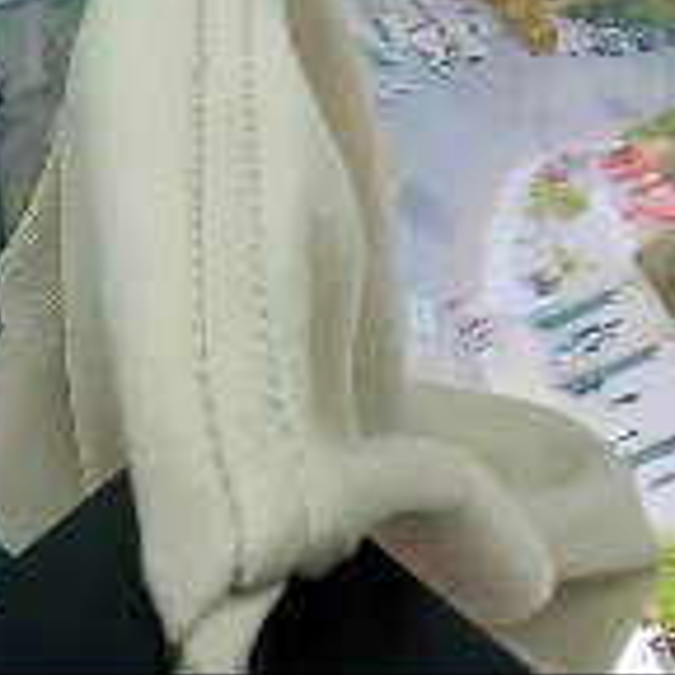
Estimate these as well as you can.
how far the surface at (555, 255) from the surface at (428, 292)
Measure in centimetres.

The distance is about 7.3 cm.

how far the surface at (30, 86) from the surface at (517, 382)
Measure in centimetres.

The distance is about 54.7 cm.

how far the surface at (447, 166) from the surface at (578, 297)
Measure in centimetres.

The distance is about 15.4 cm.

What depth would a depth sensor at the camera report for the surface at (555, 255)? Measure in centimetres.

About 62.4 cm.

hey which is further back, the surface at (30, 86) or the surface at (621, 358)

I'd go with the surface at (30, 86).

